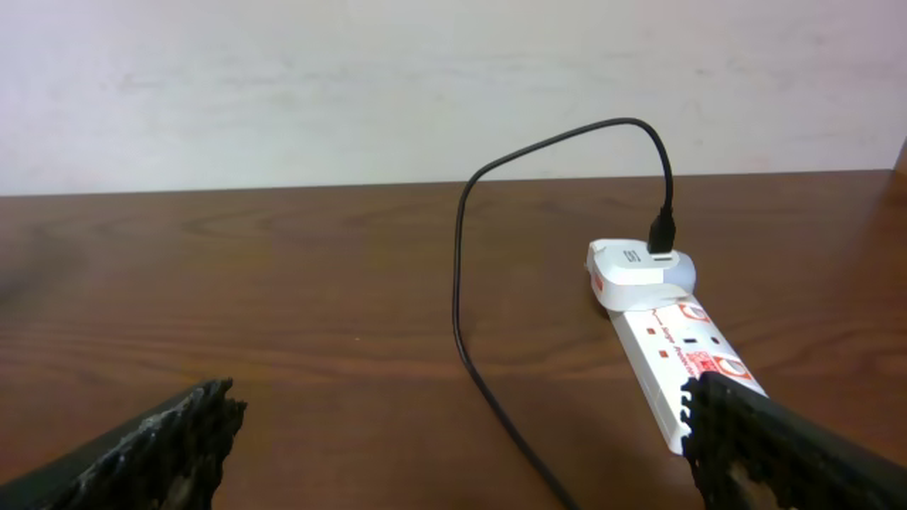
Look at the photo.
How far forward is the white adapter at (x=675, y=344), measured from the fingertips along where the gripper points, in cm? About 17.5 centimetres along the axis.
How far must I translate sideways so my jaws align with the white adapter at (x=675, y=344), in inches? That's 5.7 inches right.
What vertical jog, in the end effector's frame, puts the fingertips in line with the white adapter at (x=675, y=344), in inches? The gripper should go 4.2 inches down.
